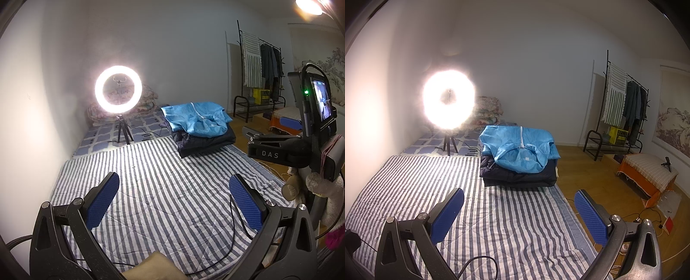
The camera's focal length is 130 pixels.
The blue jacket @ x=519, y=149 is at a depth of 53.3 cm.
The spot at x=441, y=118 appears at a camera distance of 66.3 cm.
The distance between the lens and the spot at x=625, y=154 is 124.3 cm.
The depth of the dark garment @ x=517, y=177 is 47.1 cm.
